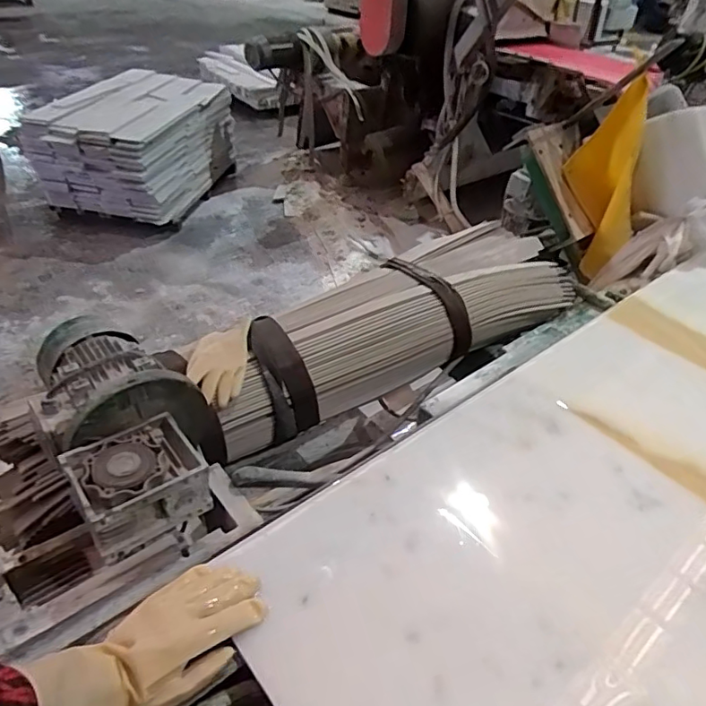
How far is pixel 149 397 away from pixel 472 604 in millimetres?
480

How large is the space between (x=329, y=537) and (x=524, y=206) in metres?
1.859

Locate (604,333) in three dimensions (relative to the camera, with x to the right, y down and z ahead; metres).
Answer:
(0.478, -0.037, 1.035)

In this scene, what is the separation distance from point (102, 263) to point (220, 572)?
2171 millimetres

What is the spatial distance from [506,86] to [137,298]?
193.6 centimetres

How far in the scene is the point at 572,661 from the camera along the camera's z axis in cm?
57.6

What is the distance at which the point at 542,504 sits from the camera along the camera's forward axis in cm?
73.5

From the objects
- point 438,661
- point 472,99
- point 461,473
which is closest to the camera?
point 438,661

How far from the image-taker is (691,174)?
1.271 m

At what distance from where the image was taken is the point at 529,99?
260.6 centimetres

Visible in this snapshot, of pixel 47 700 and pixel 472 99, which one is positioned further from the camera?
pixel 472 99

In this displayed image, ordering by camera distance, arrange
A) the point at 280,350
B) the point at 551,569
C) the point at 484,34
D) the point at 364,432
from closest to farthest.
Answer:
the point at 551,569 < the point at 280,350 < the point at 364,432 < the point at 484,34

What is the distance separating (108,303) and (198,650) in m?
1.931

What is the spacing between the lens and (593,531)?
2.315 ft

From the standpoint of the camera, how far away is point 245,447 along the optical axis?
3.296ft

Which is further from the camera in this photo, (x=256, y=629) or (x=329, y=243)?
(x=329, y=243)

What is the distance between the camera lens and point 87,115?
7.687 feet

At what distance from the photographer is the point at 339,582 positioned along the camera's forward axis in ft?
2.083

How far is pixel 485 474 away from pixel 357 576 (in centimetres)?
23.1

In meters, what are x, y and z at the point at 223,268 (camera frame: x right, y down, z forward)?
(-0.606, -0.396, 2.548)

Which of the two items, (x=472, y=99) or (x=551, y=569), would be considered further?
(x=472, y=99)

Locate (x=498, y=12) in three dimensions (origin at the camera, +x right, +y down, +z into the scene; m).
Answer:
(0.615, -1.440, 2.299)

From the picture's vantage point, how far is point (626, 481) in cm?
77.2
